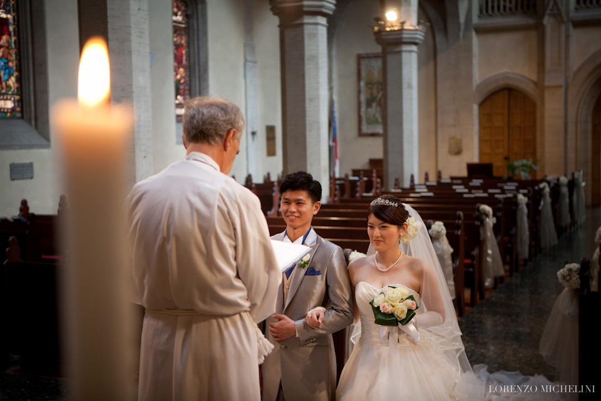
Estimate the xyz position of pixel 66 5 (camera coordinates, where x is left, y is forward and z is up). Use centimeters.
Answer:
(390, 1024, 324)

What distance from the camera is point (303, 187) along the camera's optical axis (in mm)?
2582

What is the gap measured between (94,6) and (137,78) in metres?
0.72

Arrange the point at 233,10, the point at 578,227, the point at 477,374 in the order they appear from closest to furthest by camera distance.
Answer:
the point at 477,374 → the point at 578,227 → the point at 233,10

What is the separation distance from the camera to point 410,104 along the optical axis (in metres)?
13.2

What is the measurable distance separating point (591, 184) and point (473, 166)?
369 cm

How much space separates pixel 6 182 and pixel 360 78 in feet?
39.7

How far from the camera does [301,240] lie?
2557mm

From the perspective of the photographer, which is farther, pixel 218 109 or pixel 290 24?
pixel 290 24

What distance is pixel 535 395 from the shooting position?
12.8 ft

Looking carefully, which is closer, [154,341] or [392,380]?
[154,341]

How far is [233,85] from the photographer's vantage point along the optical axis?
15.1 m

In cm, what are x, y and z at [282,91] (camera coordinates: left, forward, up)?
(27, 925, 165)

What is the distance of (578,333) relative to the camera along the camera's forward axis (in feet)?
12.0

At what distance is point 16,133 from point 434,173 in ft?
40.6

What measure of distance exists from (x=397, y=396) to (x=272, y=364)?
572mm

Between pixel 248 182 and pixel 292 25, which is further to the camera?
pixel 248 182

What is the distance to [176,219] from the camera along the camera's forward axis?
5.60ft

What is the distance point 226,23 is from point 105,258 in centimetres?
1491

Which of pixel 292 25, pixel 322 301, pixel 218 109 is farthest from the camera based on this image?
pixel 292 25

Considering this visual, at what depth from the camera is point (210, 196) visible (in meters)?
1.73

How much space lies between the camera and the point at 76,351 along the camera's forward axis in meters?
0.74

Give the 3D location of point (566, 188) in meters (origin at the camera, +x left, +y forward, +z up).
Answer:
(-5.01, 11.57, 0.23)
